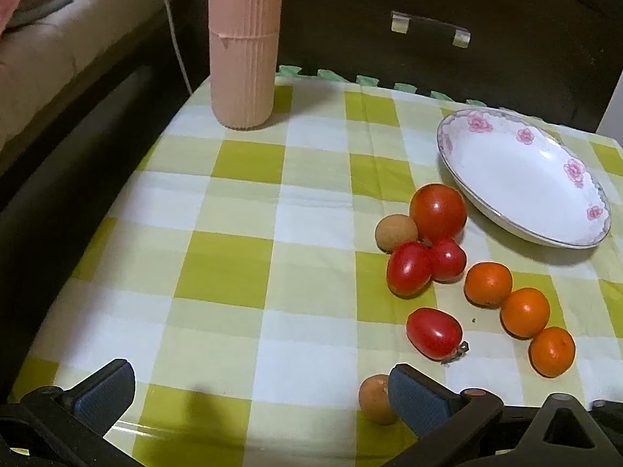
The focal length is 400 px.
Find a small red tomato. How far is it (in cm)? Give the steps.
Location: (410, 269)
Edges: (404, 244), (413, 294)
Span in the image = √((413 - 404)² + (294 - 244)²) = 51 px
Actual span ≈ 3.2 cm
Depth = focal length × actual span / span in the image = 400 × 3.2 / 51 = 25.1 cm
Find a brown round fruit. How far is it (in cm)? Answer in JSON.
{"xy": [374, 403], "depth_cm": 18.9}
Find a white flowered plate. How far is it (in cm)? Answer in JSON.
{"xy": [509, 167], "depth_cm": 33.2}
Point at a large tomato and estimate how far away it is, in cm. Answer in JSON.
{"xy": [437, 208], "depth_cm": 25.5}
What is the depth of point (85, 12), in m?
0.23
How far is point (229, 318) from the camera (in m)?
0.23
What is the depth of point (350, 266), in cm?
26.3
